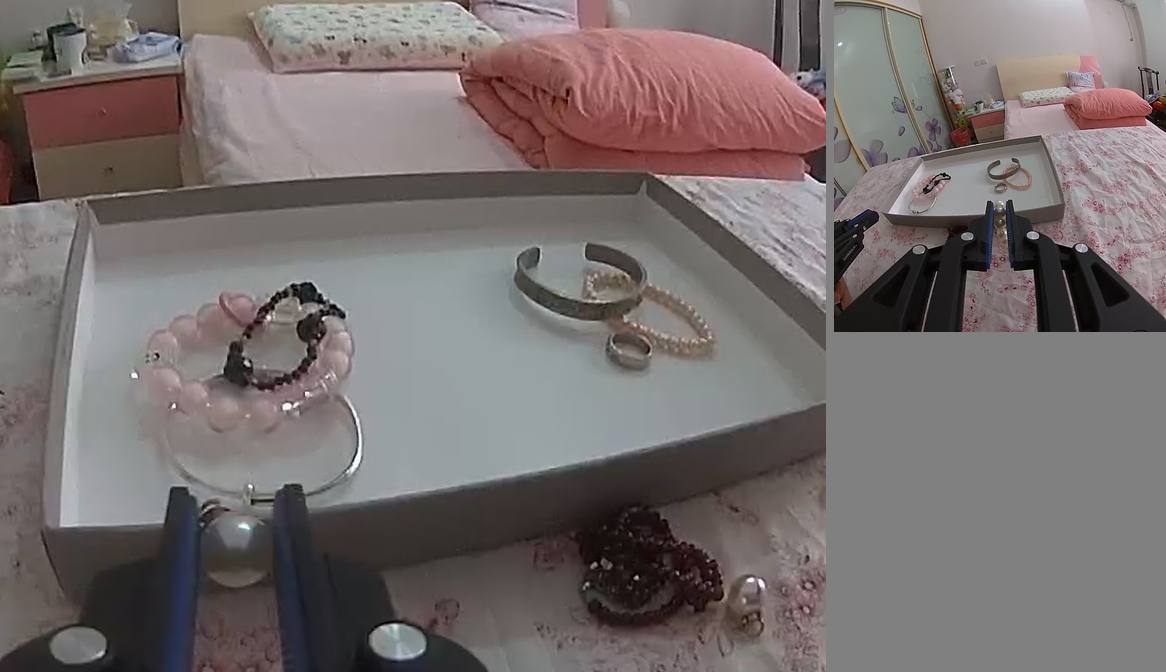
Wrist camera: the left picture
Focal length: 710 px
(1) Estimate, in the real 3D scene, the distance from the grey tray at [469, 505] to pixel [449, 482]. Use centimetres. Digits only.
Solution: 4.3
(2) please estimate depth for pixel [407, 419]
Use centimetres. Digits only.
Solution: 25.4
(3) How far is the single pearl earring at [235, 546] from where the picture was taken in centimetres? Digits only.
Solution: 11.2
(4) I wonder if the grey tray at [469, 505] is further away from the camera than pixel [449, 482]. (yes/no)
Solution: no
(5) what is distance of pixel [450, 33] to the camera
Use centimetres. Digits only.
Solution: 178.2
